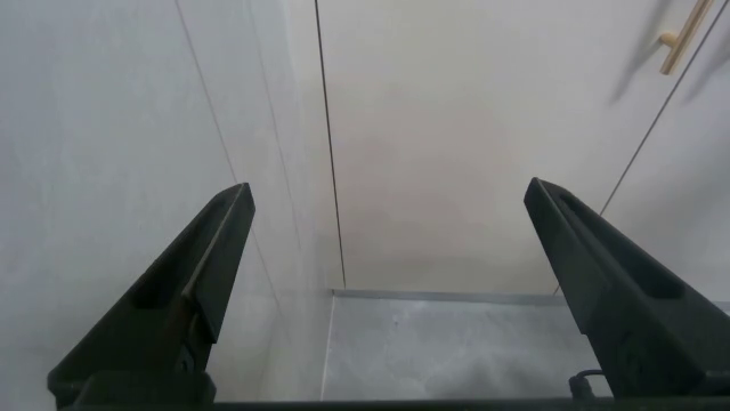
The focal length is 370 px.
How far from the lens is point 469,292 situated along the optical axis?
0.839 m

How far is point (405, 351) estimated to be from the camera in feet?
2.458

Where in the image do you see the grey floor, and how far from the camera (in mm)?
[445, 348], 754 mm

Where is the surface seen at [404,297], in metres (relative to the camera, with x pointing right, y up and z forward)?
(0.090, -0.192, 0.826)

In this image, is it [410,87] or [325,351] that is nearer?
[410,87]

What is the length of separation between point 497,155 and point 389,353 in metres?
0.432

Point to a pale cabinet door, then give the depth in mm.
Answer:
[479, 148], 622 mm

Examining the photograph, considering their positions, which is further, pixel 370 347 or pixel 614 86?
pixel 370 347

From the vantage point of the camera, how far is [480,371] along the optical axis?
726 millimetres

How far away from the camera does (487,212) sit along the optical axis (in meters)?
0.724

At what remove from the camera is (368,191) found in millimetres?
694

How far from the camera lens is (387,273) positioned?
86.8 cm

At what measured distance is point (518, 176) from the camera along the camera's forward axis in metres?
0.658

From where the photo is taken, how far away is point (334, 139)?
610 mm

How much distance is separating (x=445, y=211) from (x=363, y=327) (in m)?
0.293

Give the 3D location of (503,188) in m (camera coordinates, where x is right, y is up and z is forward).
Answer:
(0.256, 0.040, 0.681)

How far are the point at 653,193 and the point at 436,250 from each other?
1.369 feet

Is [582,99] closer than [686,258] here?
Yes

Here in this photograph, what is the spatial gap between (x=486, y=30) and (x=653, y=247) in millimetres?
631
